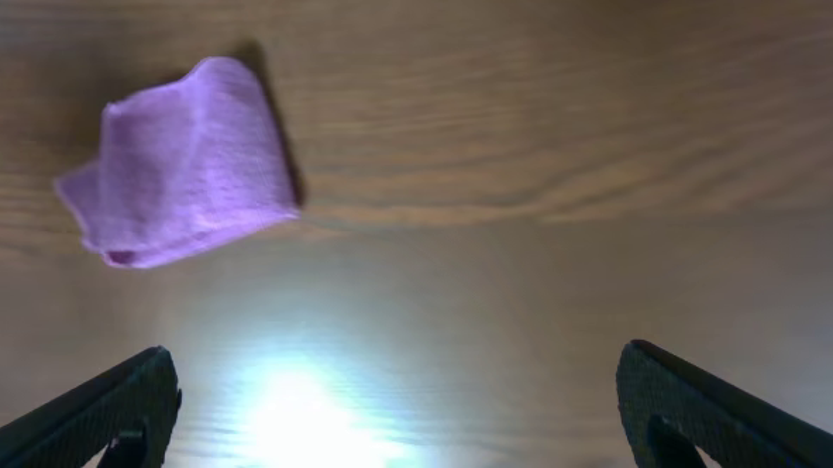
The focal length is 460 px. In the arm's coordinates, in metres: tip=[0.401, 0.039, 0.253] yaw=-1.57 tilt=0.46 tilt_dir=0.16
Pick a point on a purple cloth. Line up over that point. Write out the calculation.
Purple cloth: at (183, 186)
Spot straight below the gripper: (415, 267)
Error right in the image ≈ -0.161 m
Error up in the image ≈ 0.058 m
Image right, in the arm's axes = (cos(yaw), sin(yaw)) = (cos(-1.57), sin(-1.57)) = (0.001, -1.000)
Image up, in the arm's axes = (-sin(yaw), cos(yaw)) = (1.000, 0.001)
Move = error right * image right + error up * image up = -0.161 * (0.001, -1.000) + 0.058 * (1.000, 0.001) = (0.058, 0.161) m
Target = tip + move = (0.401, 0.039) + (0.058, 0.161) = (0.459, 0.200) m
Distance to move = sqrt(0.058^2 + 0.161^2) = 0.171 m
Lined up before moving (within 0.02 m)? 0.171 >= 0.02, so no
